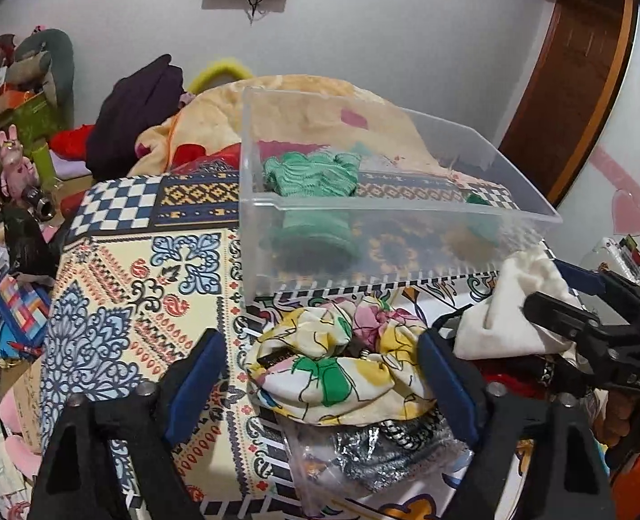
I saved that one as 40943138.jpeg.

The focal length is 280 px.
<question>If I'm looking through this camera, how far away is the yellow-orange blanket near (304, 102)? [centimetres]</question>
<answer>21.4 cm</answer>
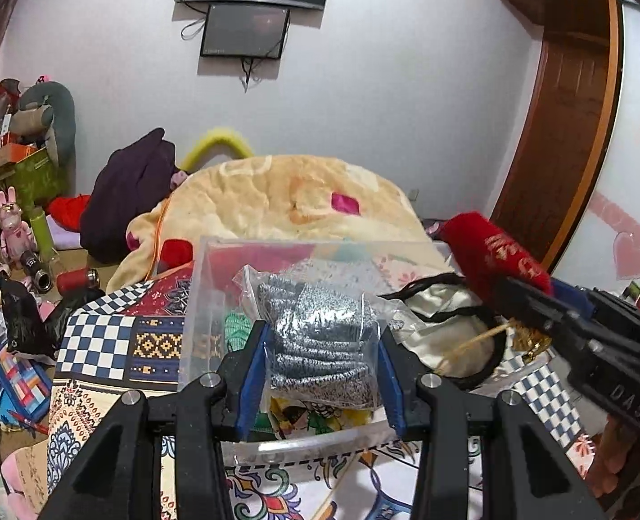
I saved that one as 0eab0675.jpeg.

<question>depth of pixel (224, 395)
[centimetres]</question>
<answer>7.4 cm</answer>
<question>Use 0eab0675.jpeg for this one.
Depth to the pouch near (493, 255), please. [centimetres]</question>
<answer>12.5 cm</answer>
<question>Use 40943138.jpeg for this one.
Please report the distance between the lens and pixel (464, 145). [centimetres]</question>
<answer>27.7 cm</answer>
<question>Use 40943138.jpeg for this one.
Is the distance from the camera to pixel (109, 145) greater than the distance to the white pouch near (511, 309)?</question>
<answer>yes</answer>
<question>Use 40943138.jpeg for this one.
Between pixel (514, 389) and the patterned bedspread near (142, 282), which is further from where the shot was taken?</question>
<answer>the patterned bedspread near (142, 282)</answer>
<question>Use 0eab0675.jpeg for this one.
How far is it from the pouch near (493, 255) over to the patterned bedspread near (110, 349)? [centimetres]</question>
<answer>29.4 cm</answer>
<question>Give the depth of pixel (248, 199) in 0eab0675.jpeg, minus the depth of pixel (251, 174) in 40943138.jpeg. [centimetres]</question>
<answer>56.2 cm</answer>
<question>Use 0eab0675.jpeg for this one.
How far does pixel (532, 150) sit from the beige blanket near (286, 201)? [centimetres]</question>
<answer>204.8 cm</answer>
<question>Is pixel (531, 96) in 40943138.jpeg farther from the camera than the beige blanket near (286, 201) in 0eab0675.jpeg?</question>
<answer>yes</answer>
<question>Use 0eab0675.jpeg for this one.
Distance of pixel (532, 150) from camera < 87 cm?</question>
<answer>no</answer>
